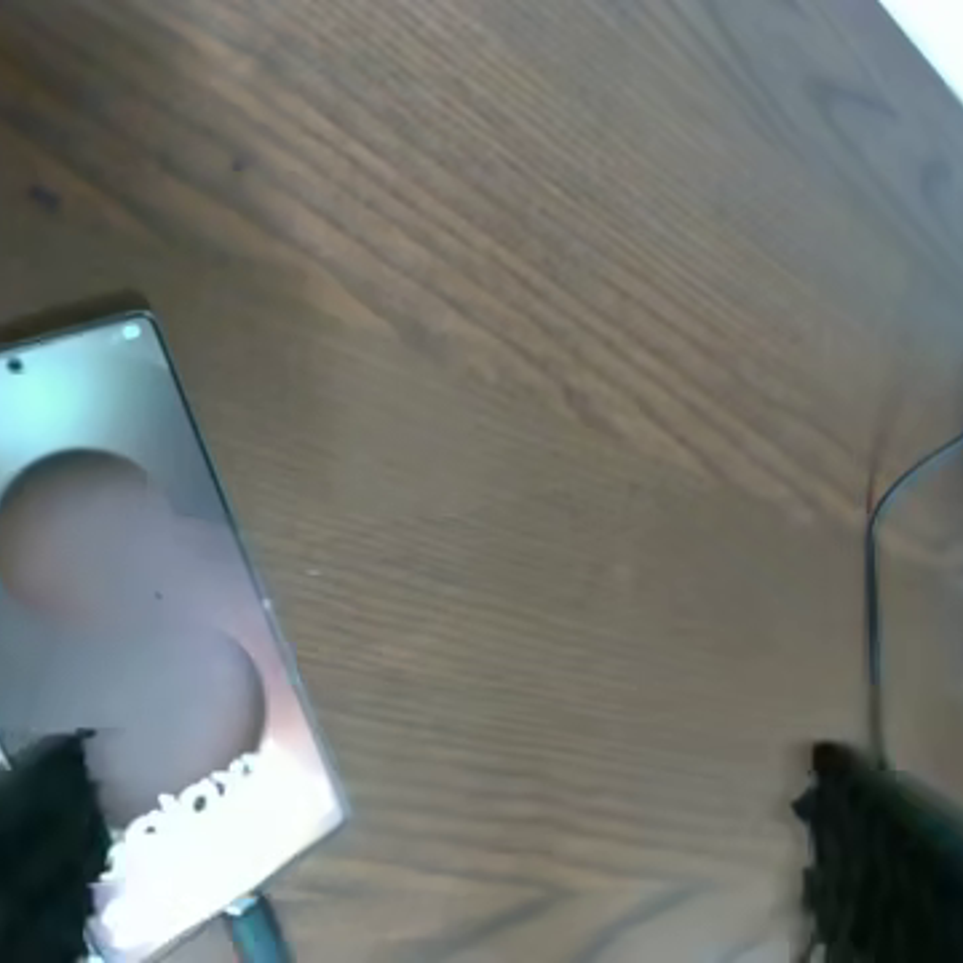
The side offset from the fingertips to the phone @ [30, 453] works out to 110 mm to the left.
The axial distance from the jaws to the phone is 126 mm.
